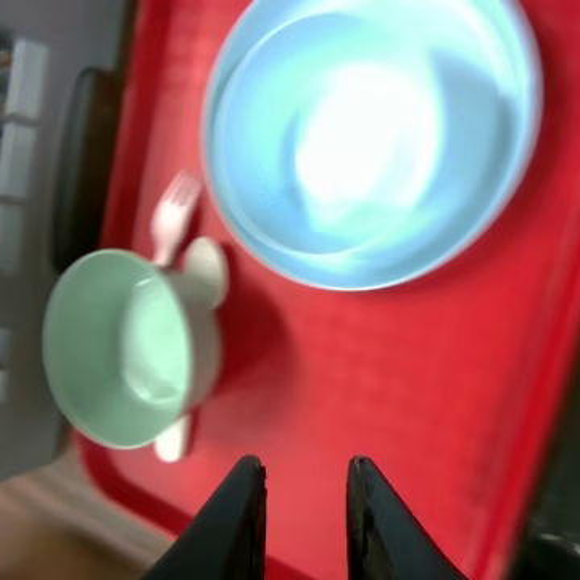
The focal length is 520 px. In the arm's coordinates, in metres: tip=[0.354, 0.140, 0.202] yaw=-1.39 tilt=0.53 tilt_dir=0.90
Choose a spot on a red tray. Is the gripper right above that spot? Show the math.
Red tray: pixel (411, 376)
Going straight down, the gripper lands at: (441, 339)
Error right in the image ≈ -0.016 m
Error up in the image ≈ -0.022 m
Image right, in the arm's axes = (cos(yaw), sin(yaw)) = (cos(-1.39), sin(-1.39)) = (0.180, -0.984)
Image up, in the arm's axes = (-sin(yaw), cos(yaw)) = (0.984, 0.180)
Move = error right × image right + error up × image up = -0.016 × (0.180, -0.984) + (-0.022) × (0.984, 0.180) = (-0.025, 0.012) m
Target = tip + move = (0.354, 0.140) + (-0.025, 0.012) = (0.329, 0.152) m
Distance to move = √((-0.025)² + 0.012²) = 0.028 m
Lined up (within 0.02 m)? 0.028 ≥ 0.02, so no
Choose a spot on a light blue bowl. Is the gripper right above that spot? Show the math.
Light blue bowl: pixel (376, 94)
Going straight down, the gripper lands at: (441, 339)
Error right in the image ≈ -0.037 m
Error up in the image ≈ 0.135 m
Image right, in the arm's axes = (cos(yaw), sin(yaw)) = (cos(-1.39), sin(-1.39)) = (0.180, -0.984)
Image up, in the arm's axes = (-sin(yaw), cos(yaw)) = (0.984, 0.180)
Move = error right × image right + error up × image up = -0.037 × (0.180, -0.984) + 0.135 × (0.984, 0.180) = (0.126, 0.061) m
Target = tip + move = (0.354, 0.140) + (0.126, 0.061) = (0.480, 0.201) m
Distance to move = √(0.126² + 0.061²) = 0.140 m
Lined up (within 0.02 m)? 0.140 ≥ 0.02, so no
